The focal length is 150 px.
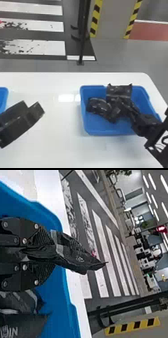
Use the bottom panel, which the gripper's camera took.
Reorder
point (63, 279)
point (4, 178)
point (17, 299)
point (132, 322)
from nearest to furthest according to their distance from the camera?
1. point (17, 299)
2. point (63, 279)
3. point (4, 178)
4. point (132, 322)

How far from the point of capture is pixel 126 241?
6965 millimetres

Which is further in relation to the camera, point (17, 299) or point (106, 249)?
point (106, 249)

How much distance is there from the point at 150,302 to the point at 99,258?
141.1 cm

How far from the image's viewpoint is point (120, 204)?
8.098m

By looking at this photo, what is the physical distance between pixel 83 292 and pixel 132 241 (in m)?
5.507

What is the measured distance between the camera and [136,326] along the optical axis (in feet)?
6.610

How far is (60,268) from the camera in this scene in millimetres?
325

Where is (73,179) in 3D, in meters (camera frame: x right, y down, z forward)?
(-0.219, -1.685, 3.461)

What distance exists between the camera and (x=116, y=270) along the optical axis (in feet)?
13.162

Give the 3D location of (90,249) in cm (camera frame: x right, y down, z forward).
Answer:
(13.4, -8.6, 288.2)

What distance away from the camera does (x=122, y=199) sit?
8179 mm

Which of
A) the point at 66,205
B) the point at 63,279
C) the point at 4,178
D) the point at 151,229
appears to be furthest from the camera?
the point at 151,229

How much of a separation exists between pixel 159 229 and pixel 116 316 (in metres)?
4.871

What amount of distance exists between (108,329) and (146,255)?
7.807 metres

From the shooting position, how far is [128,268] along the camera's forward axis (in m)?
5.679

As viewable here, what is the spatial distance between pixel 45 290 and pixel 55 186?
445 mm

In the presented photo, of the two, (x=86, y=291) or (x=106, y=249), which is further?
(x=106, y=249)

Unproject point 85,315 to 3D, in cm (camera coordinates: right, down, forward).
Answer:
(0.4, 18.6, 46.3)

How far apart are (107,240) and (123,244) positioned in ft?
8.351

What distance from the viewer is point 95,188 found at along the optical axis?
5.513 m

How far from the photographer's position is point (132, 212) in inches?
341.76

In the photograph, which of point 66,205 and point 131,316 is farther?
point 131,316
